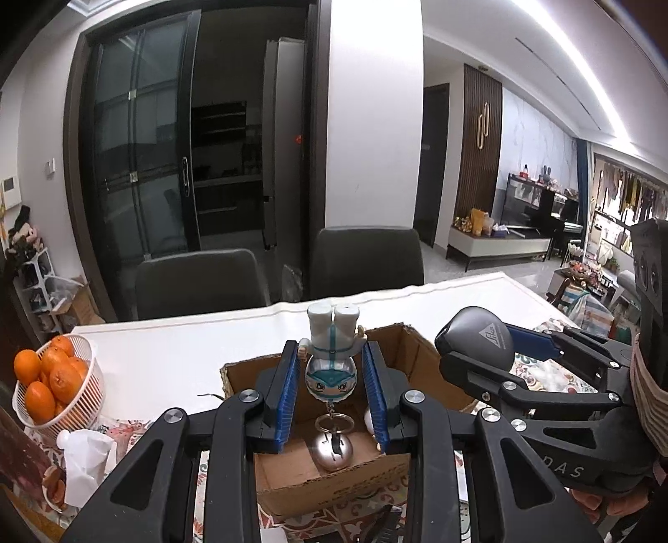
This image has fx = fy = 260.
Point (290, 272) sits 1.717 m from the camera.
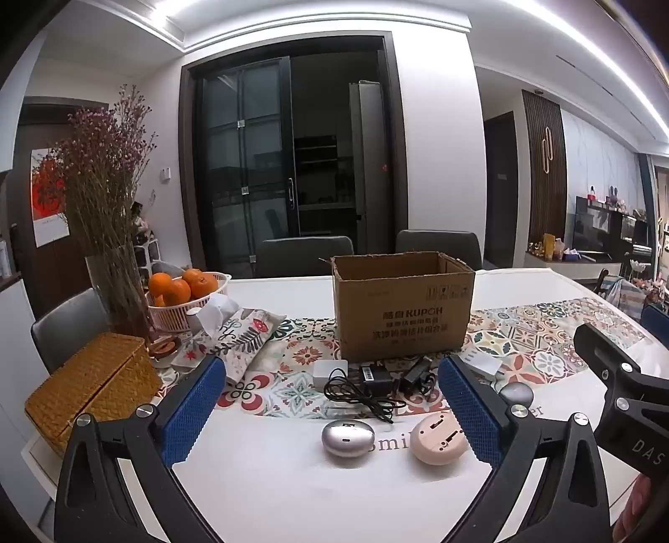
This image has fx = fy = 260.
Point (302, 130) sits 2.506 m from the camera.
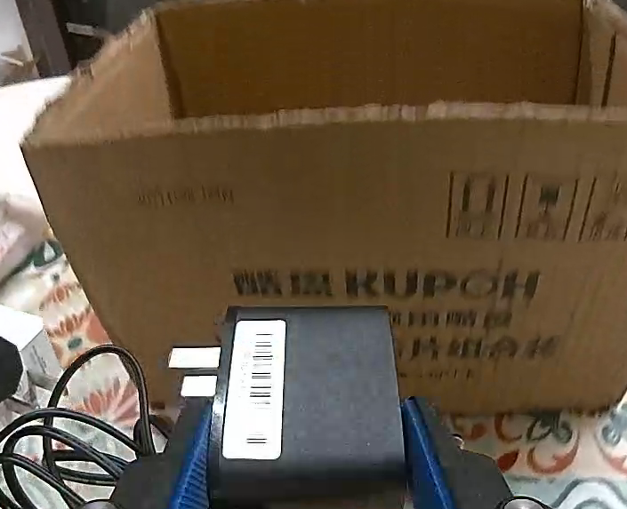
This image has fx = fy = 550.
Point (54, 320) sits 0.313 m from the camera.
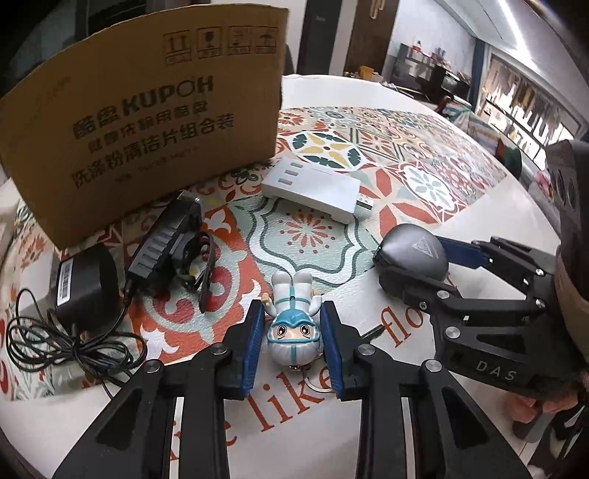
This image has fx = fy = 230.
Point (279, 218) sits 0.171 m from the camera.
